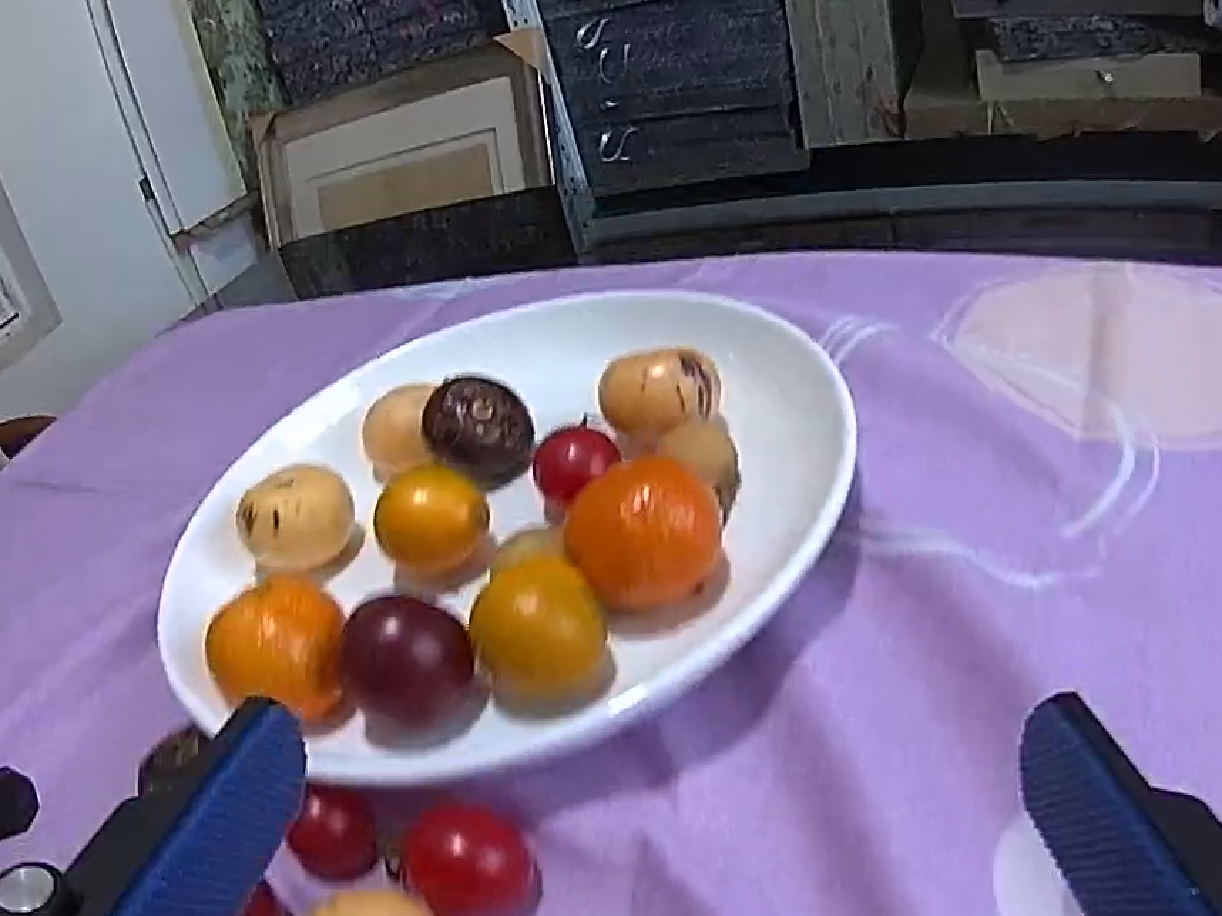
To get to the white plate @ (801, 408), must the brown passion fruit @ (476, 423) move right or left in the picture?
right
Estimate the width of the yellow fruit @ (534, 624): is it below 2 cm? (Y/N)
N
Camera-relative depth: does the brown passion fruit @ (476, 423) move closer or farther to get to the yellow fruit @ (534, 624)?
closer
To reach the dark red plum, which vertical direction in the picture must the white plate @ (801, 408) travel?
down
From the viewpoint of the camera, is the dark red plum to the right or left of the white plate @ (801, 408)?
left
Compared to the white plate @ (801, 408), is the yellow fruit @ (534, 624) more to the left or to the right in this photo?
left
